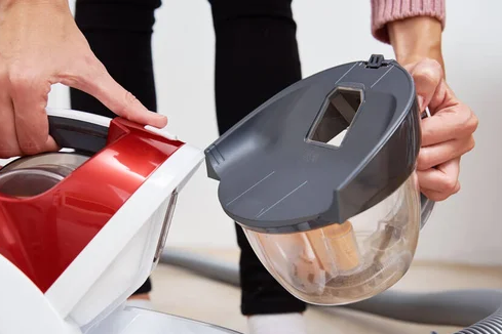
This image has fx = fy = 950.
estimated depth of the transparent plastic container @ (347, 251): 66.5 cm
